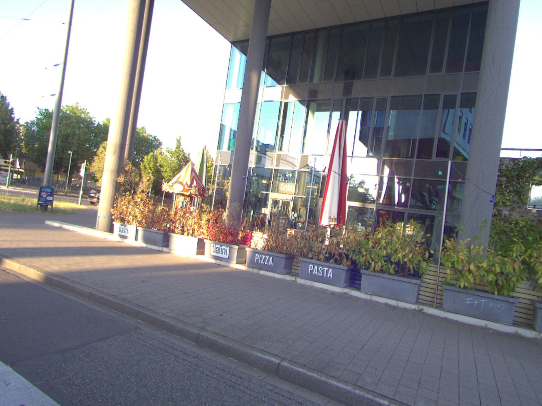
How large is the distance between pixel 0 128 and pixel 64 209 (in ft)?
130

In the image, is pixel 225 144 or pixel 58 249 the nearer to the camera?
pixel 58 249

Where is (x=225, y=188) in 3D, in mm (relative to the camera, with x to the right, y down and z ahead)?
(-1813, -543, 13240)

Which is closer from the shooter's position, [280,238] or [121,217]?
[280,238]

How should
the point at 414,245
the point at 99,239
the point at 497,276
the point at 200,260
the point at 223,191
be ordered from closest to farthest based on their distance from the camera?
the point at 497,276 < the point at 414,245 < the point at 200,260 < the point at 99,239 < the point at 223,191

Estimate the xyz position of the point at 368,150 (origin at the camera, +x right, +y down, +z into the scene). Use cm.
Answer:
(438, -226, 1513)

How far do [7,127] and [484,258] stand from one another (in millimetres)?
62809

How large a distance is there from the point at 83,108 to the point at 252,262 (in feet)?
247

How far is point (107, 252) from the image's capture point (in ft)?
25.6

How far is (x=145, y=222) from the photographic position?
30.6 ft

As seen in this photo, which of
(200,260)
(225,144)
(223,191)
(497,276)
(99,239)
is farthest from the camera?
(225,144)

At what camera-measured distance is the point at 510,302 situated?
5134 millimetres

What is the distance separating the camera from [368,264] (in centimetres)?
625

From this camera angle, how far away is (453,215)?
13289 millimetres

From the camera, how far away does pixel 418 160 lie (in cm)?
1404

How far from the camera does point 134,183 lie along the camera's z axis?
12.0 m

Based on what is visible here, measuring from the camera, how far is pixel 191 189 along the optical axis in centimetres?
1135

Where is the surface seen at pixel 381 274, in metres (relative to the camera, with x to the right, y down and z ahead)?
(2.11, 1.32, 6.38)

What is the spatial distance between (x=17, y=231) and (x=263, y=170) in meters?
11.5

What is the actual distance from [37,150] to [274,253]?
2451 inches

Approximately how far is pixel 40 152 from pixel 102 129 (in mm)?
16874

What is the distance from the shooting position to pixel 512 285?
528 cm

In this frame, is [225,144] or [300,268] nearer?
[300,268]
